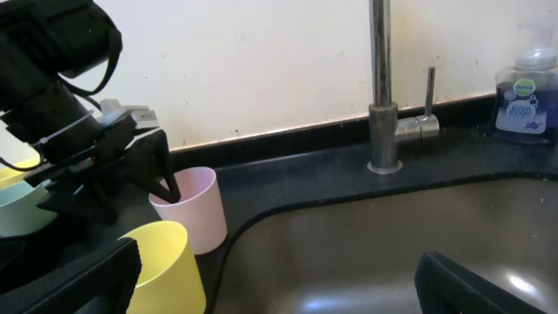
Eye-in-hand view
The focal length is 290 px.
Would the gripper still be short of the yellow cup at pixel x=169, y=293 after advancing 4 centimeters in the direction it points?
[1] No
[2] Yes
[2] Yes
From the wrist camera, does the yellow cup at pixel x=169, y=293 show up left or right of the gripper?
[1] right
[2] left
[2] left
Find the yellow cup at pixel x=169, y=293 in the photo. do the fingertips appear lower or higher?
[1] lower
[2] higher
[2] higher
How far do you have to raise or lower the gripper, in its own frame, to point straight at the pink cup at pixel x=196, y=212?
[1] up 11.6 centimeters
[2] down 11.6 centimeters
[2] down 11.6 centimeters
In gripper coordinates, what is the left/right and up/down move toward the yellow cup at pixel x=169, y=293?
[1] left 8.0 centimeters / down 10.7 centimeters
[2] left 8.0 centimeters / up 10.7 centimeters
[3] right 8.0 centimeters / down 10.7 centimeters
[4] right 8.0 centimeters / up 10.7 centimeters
[1] left 8.0 centimeters / down 10.7 centimeters
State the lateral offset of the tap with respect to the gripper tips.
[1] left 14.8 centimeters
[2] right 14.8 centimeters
[2] right 14.8 centimeters
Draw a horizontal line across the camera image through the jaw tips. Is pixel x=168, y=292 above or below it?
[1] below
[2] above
[1] below
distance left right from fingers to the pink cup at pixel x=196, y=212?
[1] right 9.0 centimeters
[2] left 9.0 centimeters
[2] left 9.0 centimeters
